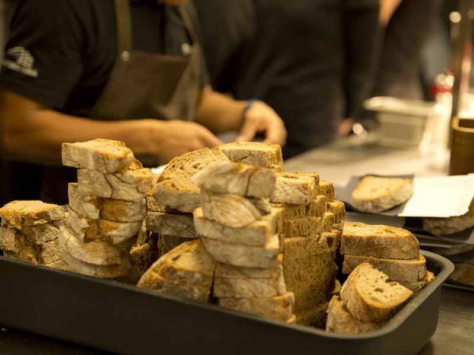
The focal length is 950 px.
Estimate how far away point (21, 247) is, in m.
1.262
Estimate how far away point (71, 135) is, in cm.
193.6
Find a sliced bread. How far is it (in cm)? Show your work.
Position in the image: (242, 232)
Endpoints: (195, 229), (282, 229)
Size in the image = 282 - 195 = 87 px
Actual size ≈ 10.1 cm
Distance = focal length · actual size / size in the image = 950 · 10.1 / 87 = 110.3 cm
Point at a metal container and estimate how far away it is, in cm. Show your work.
Position in the image: (400, 120)
Endpoints: (364, 107), (426, 126)
Size in the image = √((426 - 364)² + (126 - 107)²) = 65 px
Actual size ≈ 16.2 cm
Distance = focal length · actual size / size in the image = 950 · 16.2 / 65 = 236.8 cm
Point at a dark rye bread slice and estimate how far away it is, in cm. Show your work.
Position in the image: (236, 179)
Endpoints: (194, 176), (274, 183)
Size in the image = √((274 - 194)² + (183 - 176)²) = 80 px
Actual size ≈ 9.3 cm
Distance = focal length · actual size / size in the image = 950 · 9.3 / 80 = 110.4 cm
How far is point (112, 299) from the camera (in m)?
1.151
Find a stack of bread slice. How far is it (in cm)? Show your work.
Position in the image: (243, 239)
Endpoints: (223, 161), (265, 316)
Size in the image = √((265 - 223)² + (316 - 161)²) = 161 px
Actual size ≈ 18.8 cm
Distance = focal length · actual size / size in the image = 950 · 18.8 / 161 = 110.9 cm
